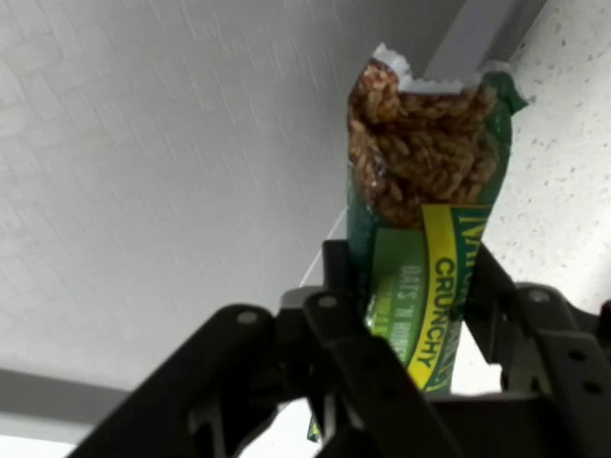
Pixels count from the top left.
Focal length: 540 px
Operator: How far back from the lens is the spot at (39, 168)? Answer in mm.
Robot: About 187 mm.
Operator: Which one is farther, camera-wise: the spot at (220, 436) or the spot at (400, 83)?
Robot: The spot at (400, 83).
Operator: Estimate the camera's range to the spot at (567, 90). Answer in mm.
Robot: About 231 mm.
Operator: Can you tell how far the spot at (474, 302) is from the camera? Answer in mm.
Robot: About 148 mm.
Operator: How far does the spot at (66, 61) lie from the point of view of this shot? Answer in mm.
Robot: About 173 mm.
